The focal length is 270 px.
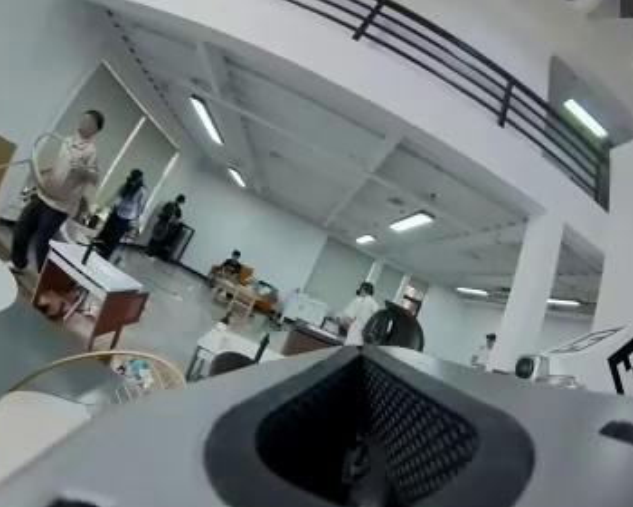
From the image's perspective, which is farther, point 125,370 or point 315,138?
point 315,138

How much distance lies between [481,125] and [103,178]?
5.61 metres

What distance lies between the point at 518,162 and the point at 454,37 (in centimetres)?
135.2

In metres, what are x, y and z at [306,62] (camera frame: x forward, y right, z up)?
(1.642, -0.105, 1.323)

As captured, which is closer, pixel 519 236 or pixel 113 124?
pixel 519 236

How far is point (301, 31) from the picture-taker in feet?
5.40

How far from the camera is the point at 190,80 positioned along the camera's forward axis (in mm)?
3068

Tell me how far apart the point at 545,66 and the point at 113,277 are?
471.6cm

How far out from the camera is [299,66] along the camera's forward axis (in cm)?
164.3

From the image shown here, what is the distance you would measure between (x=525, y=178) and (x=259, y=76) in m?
2.63

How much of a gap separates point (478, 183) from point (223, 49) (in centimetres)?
282.6

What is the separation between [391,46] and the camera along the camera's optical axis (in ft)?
6.13

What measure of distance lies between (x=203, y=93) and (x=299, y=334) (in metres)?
3.19

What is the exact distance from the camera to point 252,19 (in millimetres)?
1618

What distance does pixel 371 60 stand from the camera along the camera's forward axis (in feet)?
5.52

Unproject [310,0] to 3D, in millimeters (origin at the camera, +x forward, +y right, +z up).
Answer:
(1844, -134, 2224)

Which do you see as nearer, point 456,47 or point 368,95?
point 368,95

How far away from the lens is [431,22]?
184.0cm

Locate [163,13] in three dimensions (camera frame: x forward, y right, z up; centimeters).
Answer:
(158.5, -130.7, 183.5)

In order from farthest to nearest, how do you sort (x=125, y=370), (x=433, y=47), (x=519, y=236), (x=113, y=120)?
(x=113, y=120) > (x=519, y=236) > (x=433, y=47) > (x=125, y=370)

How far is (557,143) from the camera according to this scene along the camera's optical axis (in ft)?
6.49

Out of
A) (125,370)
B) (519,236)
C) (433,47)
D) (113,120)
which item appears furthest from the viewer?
(113,120)

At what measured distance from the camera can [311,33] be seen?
65.10 inches
